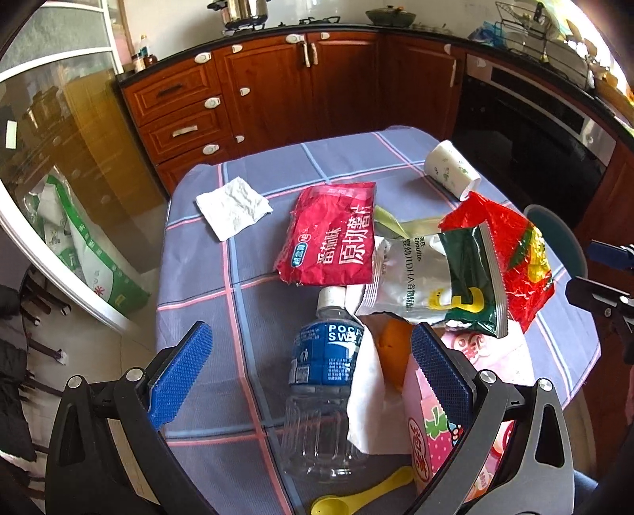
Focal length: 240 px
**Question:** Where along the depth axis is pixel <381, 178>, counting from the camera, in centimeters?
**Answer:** Approximately 37.5cm.

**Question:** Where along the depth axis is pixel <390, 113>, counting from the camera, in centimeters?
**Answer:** Approximately 109.4cm.

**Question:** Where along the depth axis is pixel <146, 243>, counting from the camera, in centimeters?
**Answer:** Approximately 84.3cm.

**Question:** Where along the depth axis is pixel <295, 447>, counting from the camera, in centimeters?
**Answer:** Approximately 12.2cm.

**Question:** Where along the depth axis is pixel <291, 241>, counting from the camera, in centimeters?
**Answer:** Approximately 26.9cm.

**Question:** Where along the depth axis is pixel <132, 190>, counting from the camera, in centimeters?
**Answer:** Approximately 77.9cm.

